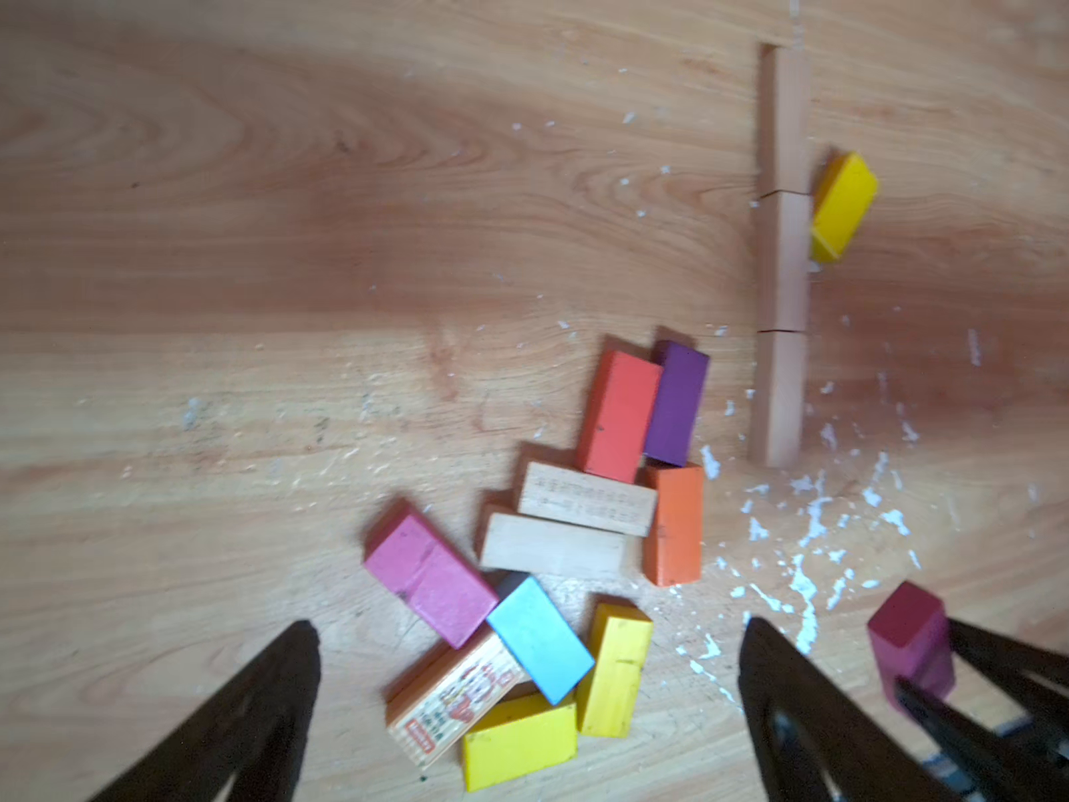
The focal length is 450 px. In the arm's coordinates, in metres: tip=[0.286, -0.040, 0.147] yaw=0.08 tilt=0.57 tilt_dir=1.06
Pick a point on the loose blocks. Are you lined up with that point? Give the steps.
Loose blocks: pixel (553, 547)
Where the gripper would land: (440, 496)
Error right in the picture: about 0.054 m
Error up in the picture: about -0.025 m
Picture right, in the arm's axes = (cos(yaw), sin(yaw)) = (cos(0.08), sin(0.08)) = (0.997, 0.080)
Picture up, in the arm's axes = (-sin(yaw), cos(yaw)) = (-0.080, 0.997)
Move = error right * picture right + error up * picture up = 0.054 * (0.997, 0.080) + (-0.025) * (-0.080, 0.997) = (0.056, -0.021) m
New position = tip + move = (0.286, -0.040) + (0.056, -0.021) = (0.342, -0.061) m
Distance to move = sqrt(0.056^2 + (-0.021)^2) = 0.060 m
Lined up (within 0.02 m)? 0.060 >= 0.02, so no
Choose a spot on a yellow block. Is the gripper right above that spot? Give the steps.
Yellow block: pixel (843, 206)
Where the gripper would land: (440, 496)
Error right in the picture: about 0.245 m
Error up in the picture: about 0.154 m
Picture right, in the arm's axes = (cos(yaw), sin(yaw)) = (cos(0.08), sin(0.08)) = (0.997, 0.080)
Picture up, in the arm's axes = (-sin(yaw), cos(yaw)) = (-0.080, 0.997)
Move = error right * picture right + error up * picture up = 0.245 * (0.997, 0.080) + 0.154 * (-0.080, 0.997) = (0.232, 0.173) m
New position = tip + move = (0.286, -0.040) + (0.232, 0.173) = (0.518, 0.133) m
Distance to move = sqrt(0.232^2 + 0.173^2) = 0.289 m
Lined up (within 0.02 m)? 0.289 >= 0.02, so no
